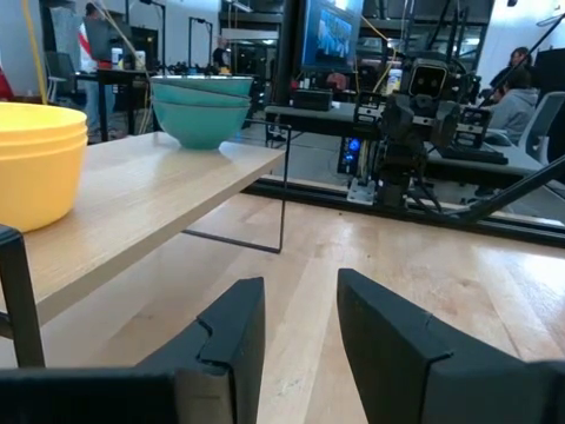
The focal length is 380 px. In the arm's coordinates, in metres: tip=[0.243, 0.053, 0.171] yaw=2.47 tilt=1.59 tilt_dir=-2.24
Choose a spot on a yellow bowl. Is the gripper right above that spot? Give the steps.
Yellow bowl: pixel (14, 190)
Going straight down, the gripper lands: below the image
Gap right in the image ≈ -0.141 m
Gap up in the image ≈ 0.097 m
Image right, in the arm's axes = (cos(yaw), sin(yaw)) = (cos(2.47), sin(2.47)) = (-0.783, 0.622)
Image up, in the arm's axes = (-sin(yaw), cos(yaw)) = (-0.622, -0.783)
Move = gap right × image right + gap up × image up = -0.141 × (-0.783, 0.622) + 0.097 × (-0.622, -0.783) = (0.050, -0.164) m
New position = tip + move = (0.243, 0.053) + (0.050, -0.164) = (0.293, -0.111) m
Distance to move = √(0.050² + (-0.164)²) = 0.171 m
Lined up (within 0.02 m)? 0.171 ≥ 0.02, so no
